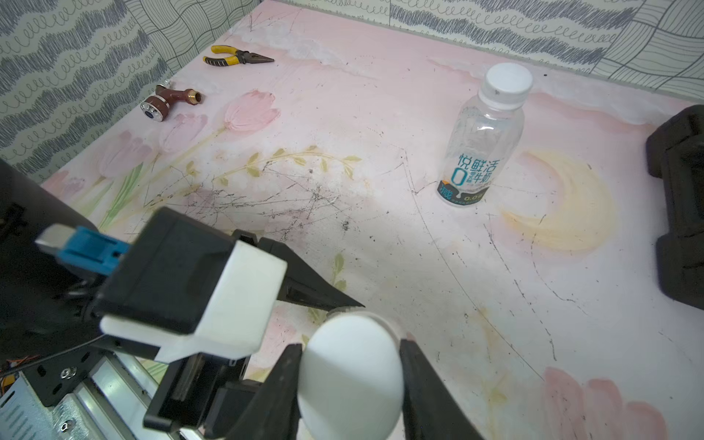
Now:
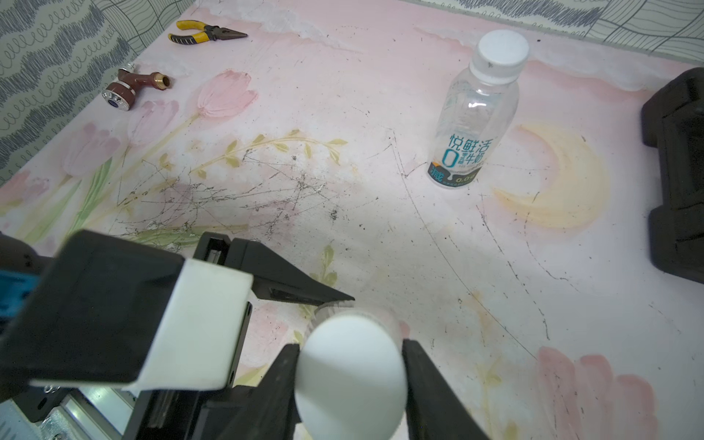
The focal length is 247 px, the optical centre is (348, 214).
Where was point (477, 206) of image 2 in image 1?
[484, 224]
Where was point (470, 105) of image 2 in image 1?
[478, 128]
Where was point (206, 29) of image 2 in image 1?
[237, 53]
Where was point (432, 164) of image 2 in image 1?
[442, 182]
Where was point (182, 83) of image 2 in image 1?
[212, 100]
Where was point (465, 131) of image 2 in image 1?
[474, 151]
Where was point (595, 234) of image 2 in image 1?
[602, 258]
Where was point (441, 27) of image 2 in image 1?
[453, 60]
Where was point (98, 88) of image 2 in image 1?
[135, 101]
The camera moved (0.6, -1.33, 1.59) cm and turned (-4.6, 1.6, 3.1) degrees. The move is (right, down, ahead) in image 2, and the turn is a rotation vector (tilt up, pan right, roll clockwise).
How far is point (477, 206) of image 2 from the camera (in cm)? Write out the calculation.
In image 1: (484, 224)
Lens distortion: small
With the camera's turn undone = (484, 224) rotated by (4.6, -1.6, -3.1) degrees = (475, 197)
Disparity in y = 197 − 206 = -9 px, too small to triangulate
Depth by eye ≈ 32.1 cm
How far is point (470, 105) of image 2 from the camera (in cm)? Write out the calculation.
In image 1: (478, 128)
Lens distortion: small
With the camera's turn undone = (478, 128) rotated by (4.6, -1.6, -3.1) degrees = (468, 100)
Disparity in y = 100 − 105 = -5 px, too small to triangulate
Depth by eye ≈ 22.5 cm
